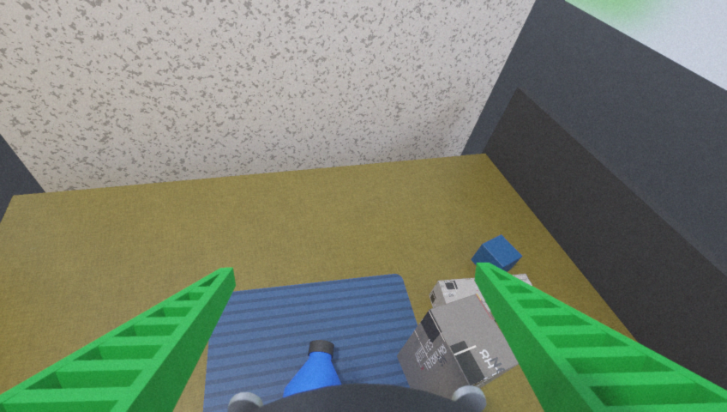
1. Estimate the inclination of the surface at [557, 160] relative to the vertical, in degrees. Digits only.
0
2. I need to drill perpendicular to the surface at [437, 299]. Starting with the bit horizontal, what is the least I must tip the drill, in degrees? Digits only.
0
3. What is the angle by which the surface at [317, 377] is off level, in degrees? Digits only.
32
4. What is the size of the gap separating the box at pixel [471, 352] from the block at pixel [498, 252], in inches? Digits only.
5.9
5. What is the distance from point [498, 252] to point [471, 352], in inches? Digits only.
9.9
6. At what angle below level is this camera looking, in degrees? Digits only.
47
